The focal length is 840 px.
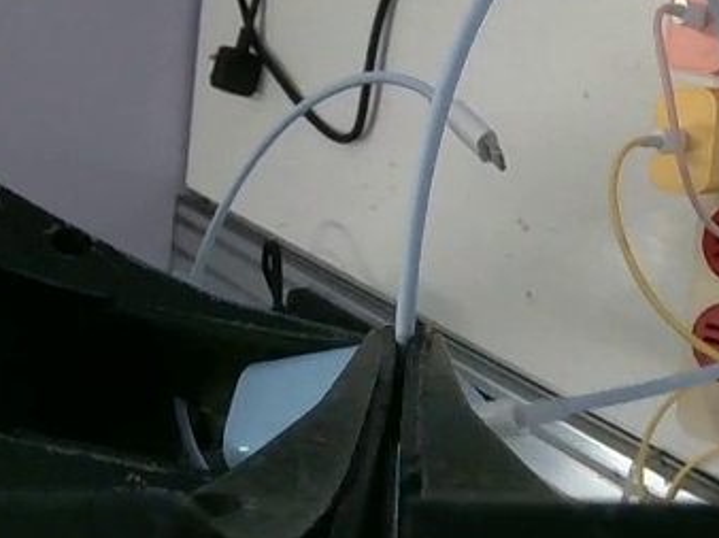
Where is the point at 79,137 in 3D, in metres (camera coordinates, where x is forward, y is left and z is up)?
(0.720, 0.233, 0.111)

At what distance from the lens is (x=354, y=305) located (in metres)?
0.60

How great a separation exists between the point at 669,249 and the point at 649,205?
2.5cm

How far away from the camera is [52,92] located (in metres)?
0.69

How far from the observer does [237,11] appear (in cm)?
69.4

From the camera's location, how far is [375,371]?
0.12m

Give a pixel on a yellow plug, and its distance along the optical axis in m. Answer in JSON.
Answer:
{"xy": [700, 132], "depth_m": 0.312}

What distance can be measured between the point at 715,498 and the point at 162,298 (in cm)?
32.1

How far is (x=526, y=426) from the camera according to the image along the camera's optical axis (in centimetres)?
48.1

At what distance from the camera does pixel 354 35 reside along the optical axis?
582 millimetres

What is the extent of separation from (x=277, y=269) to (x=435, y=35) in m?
0.23

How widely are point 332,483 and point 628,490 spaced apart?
1.316ft

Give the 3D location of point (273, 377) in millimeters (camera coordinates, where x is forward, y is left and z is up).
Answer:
(185, 18, -24)

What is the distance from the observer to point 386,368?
0.12 metres

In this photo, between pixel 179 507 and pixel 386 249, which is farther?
pixel 386 249

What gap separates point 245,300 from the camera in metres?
0.72

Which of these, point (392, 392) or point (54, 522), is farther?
point (392, 392)

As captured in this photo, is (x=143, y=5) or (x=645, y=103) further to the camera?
(x=143, y=5)
